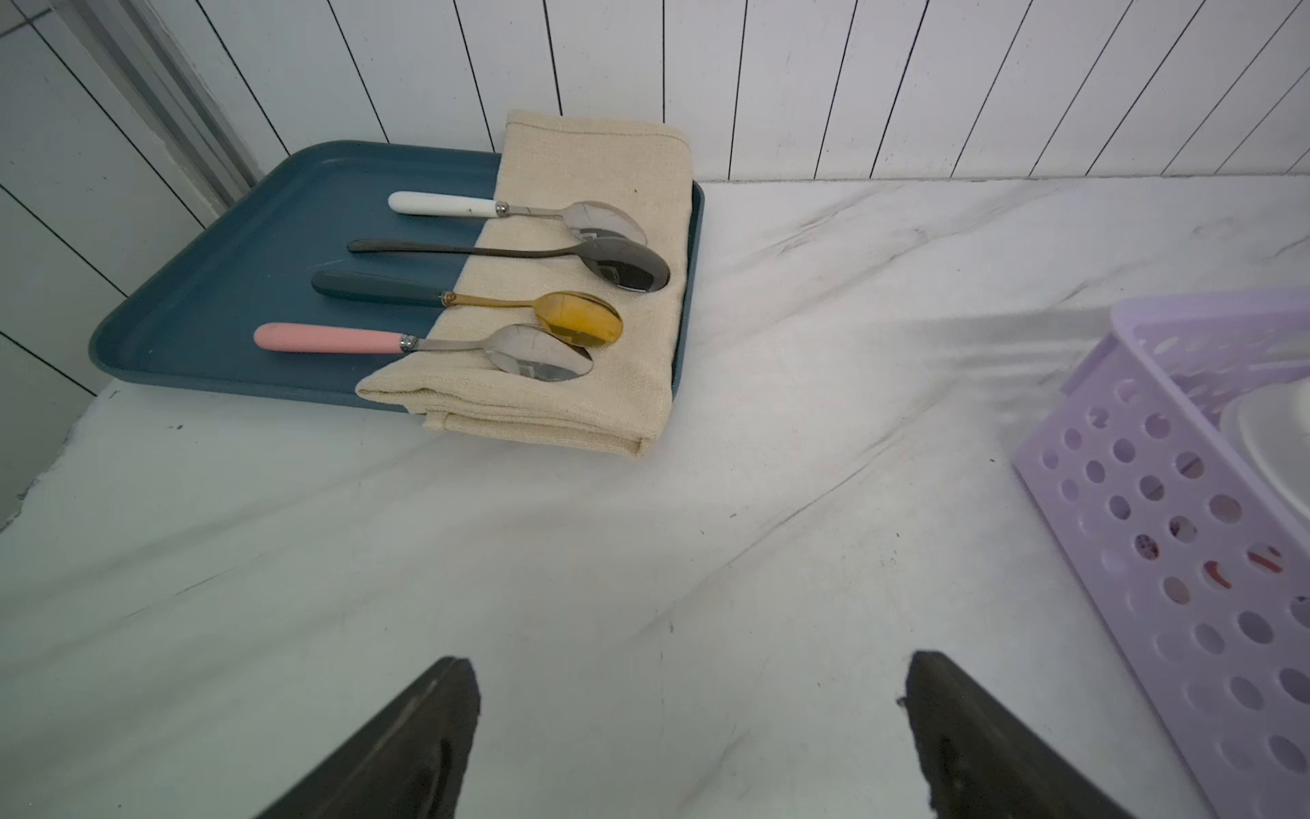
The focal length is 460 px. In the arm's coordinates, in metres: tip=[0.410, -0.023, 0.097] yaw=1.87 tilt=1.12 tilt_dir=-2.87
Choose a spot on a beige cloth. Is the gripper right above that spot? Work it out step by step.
Beige cloth: pixel (621, 163)
Spot straight below the gripper: (663, 718)
Error right in the picture: about -0.033 m
Error up in the picture: about 0.305 m
Picture right, in the arm's axes = (cos(yaw), sin(yaw)) = (cos(1.87), sin(1.87)) = (-0.295, 0.956)
Picture up, in the arm's axes = (-sin(yaw), cos(yaw)) = (-0.956, -0.295)
Move = error right * picture right + error up * picture up = -0.033 * (-0.295, 0.956) + 0.305 * (-0.956, -0.295) = (-0.282, -0.122) m
Goal = tip + move = (0.410, -0.023) + (-0.282, -0.122) = (0.128, -0.145) m
Distance to move = sqrt((-0.282)^2 + (-0.122)^2) = 0.307 m
Lined up (within 0.02 m)? 0.307 >= 0.02, so no
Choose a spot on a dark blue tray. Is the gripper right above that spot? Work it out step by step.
Dark blue tray: pixel (175, 336)
Spot straight below the gripper: (663, 718)
Error right in the picture: about -0.268 m
Error up in the picture: about 0.165 m
Picture right, in the arm's axes = (cos(yaw), sin(yaw)) = (cos(1.87), sin(1.87)) = (-0.295, 0.956)
Picture up, in the arm's axes = (-sin(yaw), cos(yaw)) = (-0.956, -0.295)
Move = error right * picture right + error up * picture up = -0.268 * (-0.295, 0.956) + 0.165 * (-0.956, -0.295) = (-0.079, -0.305) m
Goal = tip + move = (0.410, -0.023) + (-0.079, -0.305) = (0.331, -0.328) m
Distance to move = sqrt((-0.079)^2 + (-0.305)^2) = 0.315 m
Lined up (within 0.02 m)? 0.315 >= 0.02, so no
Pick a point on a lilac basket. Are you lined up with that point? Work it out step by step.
Lilac basket: pixel (1184, 544)
Spot straight below the gripper: (663, 718)
Error right in the picture: about 0.176 m
Error up in the picture: about 0.042 m
Picture right, in the arm's axes = (cos(yaw), sin(yaw)) = (cos(1.87), sin(1.87)) = (-0.295, 0.956)
Picture up, in the arm's axes = (-sin(yaw), cos(yaw)) = (-0.956, -0.295)
Move = error right * picture right + error up * picture up = 0.176 * (-0.295, 0.956) + 0.042 * (-0.956, -0.295) = (-0.092, 0.156) m
Goal = tip + move = (0.410, -0.023) + (-0.092, 0.156) = (0.318, 0.133) m
Distance to move = sqrt((-0.092)^2 + 0.156^2) = 0.181 m
Lined up (within 0.02 m)? 0.181 >= 0.02, so no
